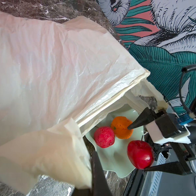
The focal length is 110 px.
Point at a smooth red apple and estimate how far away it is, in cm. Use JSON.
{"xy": [140, 154], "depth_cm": 22.7}
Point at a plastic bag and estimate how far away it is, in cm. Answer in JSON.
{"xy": [39, 76], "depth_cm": 15.4}
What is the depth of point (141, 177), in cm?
38.1
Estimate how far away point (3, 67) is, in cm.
14.4
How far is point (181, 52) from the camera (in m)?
0.551
